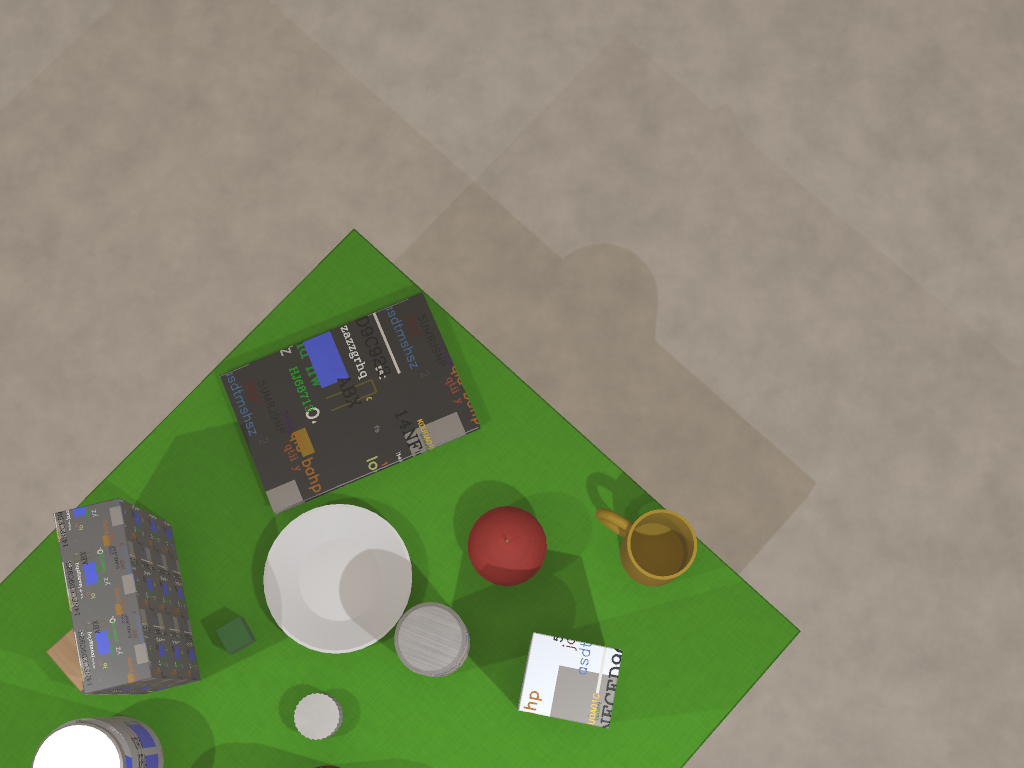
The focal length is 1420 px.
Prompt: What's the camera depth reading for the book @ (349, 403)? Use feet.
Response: Roughly 4.7 feet

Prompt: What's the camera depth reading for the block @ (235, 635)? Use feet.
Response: Roughly 4.5 feet

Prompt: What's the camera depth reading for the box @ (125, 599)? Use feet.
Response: Roughly 4.0 feet

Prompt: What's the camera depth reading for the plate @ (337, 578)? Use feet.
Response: Roughly 4.7 feet

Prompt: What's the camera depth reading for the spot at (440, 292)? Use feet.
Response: Roughly 7.0 feet

